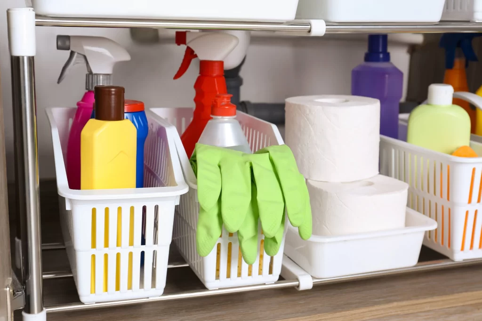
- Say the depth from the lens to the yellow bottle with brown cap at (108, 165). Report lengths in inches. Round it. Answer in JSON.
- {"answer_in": 34}
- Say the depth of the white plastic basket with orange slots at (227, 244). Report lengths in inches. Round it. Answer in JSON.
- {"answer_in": 36}
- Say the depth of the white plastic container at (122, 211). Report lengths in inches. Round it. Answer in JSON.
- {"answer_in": 34}
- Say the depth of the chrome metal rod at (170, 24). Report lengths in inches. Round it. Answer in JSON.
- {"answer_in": 34}
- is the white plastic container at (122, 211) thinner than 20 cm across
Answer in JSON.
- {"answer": true}
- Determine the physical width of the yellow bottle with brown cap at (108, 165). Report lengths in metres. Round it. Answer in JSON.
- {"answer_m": 0.06}
